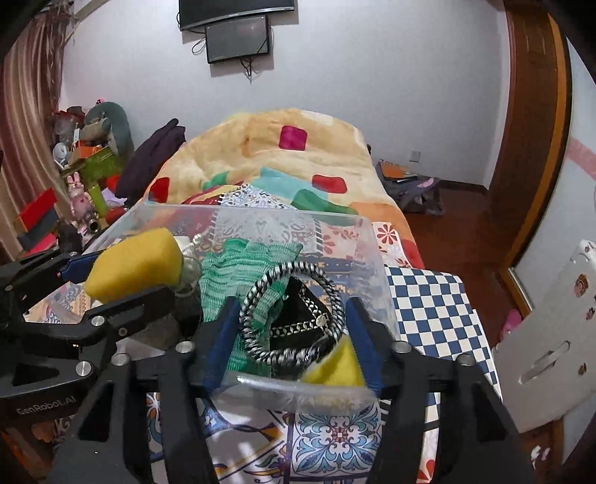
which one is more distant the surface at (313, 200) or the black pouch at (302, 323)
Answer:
the surface at (313, 200)
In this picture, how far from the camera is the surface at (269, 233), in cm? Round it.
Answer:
23 cm
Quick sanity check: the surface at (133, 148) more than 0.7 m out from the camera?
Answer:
yes
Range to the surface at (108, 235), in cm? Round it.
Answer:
17 cm
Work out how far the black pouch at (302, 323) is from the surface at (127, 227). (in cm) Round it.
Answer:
20 cm
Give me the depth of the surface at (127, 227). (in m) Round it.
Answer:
0.20 m
